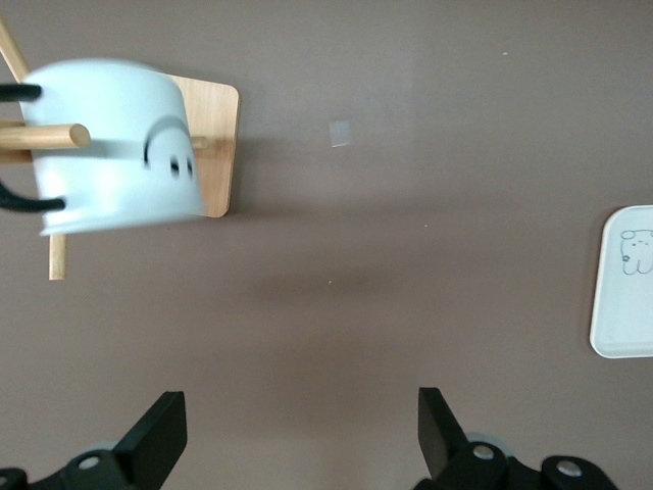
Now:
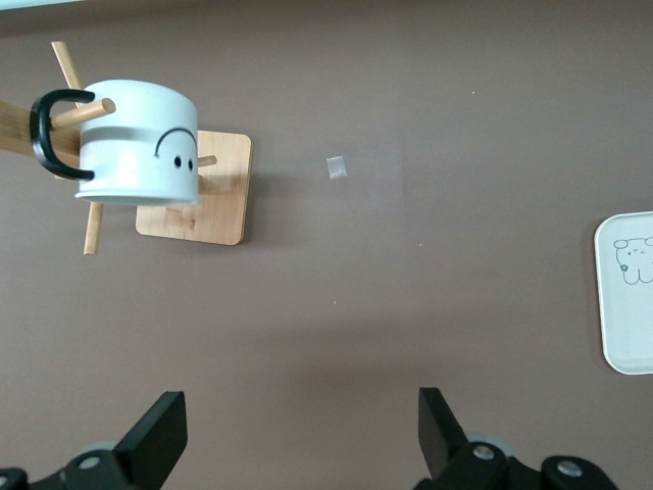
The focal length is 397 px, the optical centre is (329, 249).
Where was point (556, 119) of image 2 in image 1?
[590, 93]
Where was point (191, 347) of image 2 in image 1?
[172, 323]
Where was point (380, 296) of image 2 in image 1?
[378, 277]
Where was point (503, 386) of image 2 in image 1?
[491, 365]
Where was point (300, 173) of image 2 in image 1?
[297, 136]
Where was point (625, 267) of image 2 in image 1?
[627, 258]
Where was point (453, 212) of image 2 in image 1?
[464, 192]
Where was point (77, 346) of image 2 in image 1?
[40, 320]
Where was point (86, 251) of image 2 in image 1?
[53, 275]
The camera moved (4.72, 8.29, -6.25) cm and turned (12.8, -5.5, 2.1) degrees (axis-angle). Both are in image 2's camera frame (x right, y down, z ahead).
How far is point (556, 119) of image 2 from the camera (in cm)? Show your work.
Match in image 1: (590, 93)
Lens distortion: small
Without the rotation = (590, 93) rotated by (-12.8, 5.5, -2.1) degrees = (624, 172)
Parallax in x = 624 - 556 = 68 px
Pixels from centre = 624 - 329 = 295 px
Depth = (focal length × move right - pixels from centre × move ahead) / parallax = (397 × 4.72 - 295 × (-6.25)) / 68 = (1873.84 - (-1843.75)) / 68 = 3717.59 / 68 = 54.7 cm
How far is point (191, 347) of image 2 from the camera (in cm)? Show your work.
Match in image 1: (172, 323)
Lens distortion: small
Without the rotation = (172, 323) rotated by (-12.8, 5.5, -2.1) degrees = (210, 422)
Parallax in y = 422 - 347 = 75 px
Pixels from centre = 422 - 249 = 173 px
Depth = (focal length × move down - pixels from centre × move ahead) / parallax = (397 × 8.29 - 173 × (-6.25)) / 75 = (3291.13 - (-1081.25)) / 75 = 4372.38 / 75 = 58.3 cm
